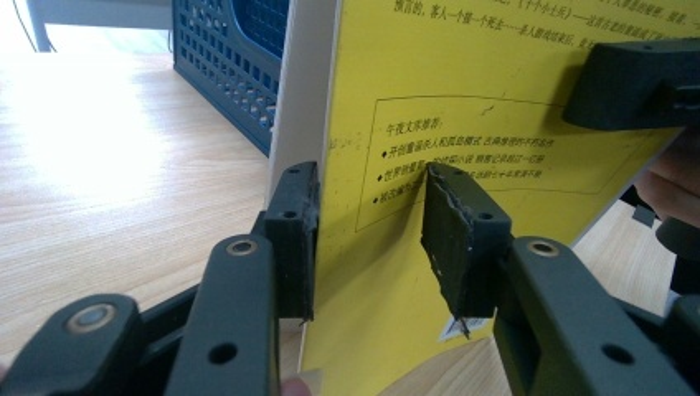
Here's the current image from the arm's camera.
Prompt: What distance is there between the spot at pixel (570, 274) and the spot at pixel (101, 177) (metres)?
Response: 0.295

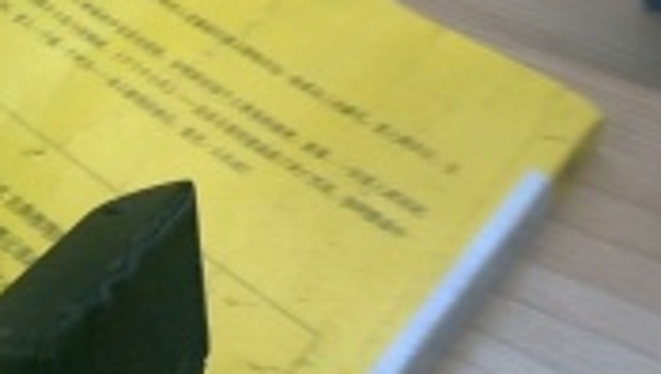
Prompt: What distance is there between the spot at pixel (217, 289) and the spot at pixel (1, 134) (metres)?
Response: 0.062

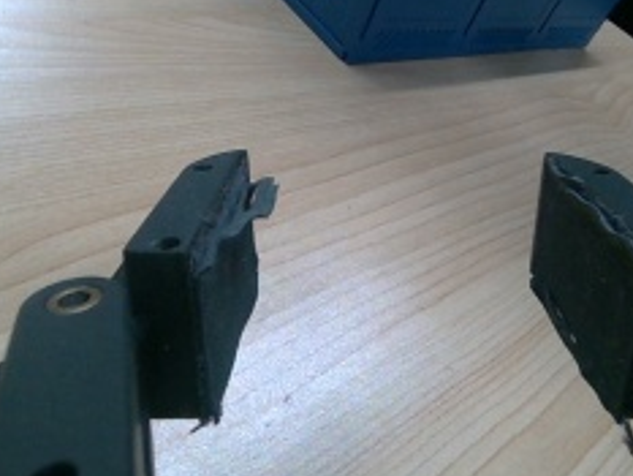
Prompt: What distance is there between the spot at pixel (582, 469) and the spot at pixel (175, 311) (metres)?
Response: 0.154

